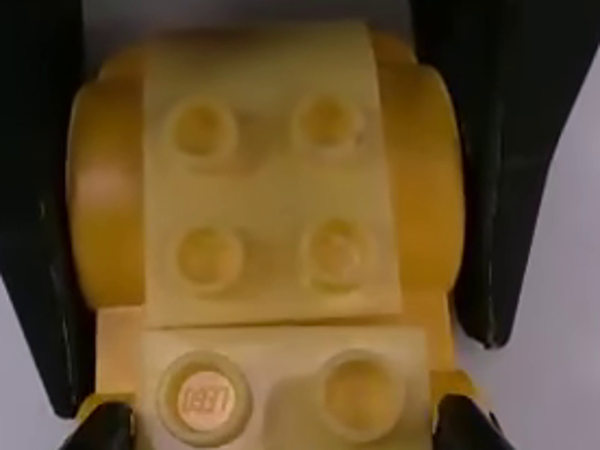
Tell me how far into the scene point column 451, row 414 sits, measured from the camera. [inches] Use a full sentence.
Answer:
Point column 451, row 414 appears at a camera distance of 3.6 inches.
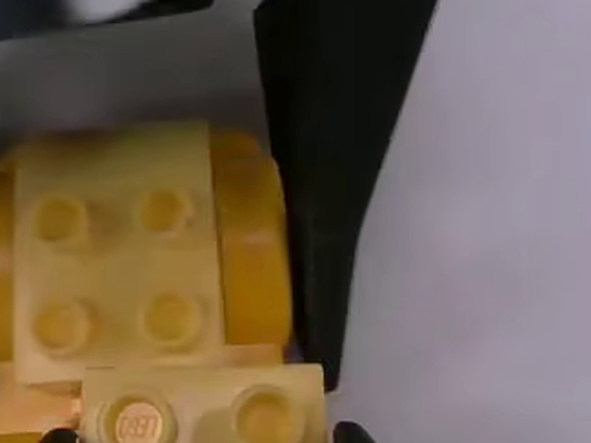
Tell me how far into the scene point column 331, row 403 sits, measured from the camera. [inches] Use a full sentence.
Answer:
Point column 331, row 403 appears at a camera distance of 5.7 inches.
